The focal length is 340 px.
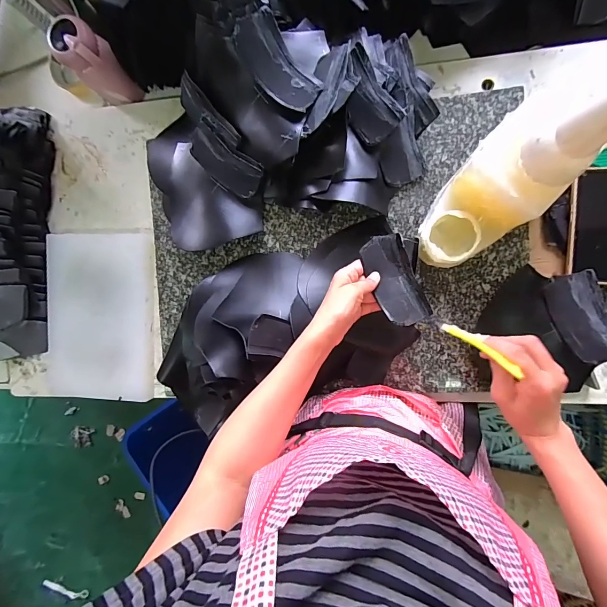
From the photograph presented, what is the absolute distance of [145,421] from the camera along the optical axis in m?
1.080

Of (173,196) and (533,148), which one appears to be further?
(173,196)

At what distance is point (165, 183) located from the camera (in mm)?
587

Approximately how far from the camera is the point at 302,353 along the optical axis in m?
0.400

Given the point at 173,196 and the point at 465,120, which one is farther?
the point at 173,196

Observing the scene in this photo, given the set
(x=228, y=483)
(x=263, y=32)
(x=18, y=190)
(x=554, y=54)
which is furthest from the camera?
(x=18, y=190)

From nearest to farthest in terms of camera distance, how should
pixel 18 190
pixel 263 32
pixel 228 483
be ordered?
pixel 228 483 < pixel 263 32 < pixel 18 190

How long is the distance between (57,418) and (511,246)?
1968 mm

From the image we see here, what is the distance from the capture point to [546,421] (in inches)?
13.92

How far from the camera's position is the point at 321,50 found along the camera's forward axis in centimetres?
49.9

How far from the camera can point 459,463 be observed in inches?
14.88

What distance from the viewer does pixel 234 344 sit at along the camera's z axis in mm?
487

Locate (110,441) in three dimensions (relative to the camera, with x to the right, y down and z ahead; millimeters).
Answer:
(-903, 647, 1586)

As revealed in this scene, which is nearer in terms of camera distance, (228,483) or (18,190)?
(228,483)

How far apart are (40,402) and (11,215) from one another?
54.86 inches

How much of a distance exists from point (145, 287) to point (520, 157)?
23.01 inches

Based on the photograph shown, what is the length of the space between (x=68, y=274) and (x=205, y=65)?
0.413m

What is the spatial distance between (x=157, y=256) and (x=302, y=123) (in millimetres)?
330

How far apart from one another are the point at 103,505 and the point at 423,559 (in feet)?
6.407

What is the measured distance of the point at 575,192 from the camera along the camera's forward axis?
18.70 inches

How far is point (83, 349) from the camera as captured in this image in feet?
1.990

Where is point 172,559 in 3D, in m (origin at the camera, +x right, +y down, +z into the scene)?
(-0.097, 0.190, 0.249)

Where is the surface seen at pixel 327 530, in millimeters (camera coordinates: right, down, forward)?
(16, 150, 220)
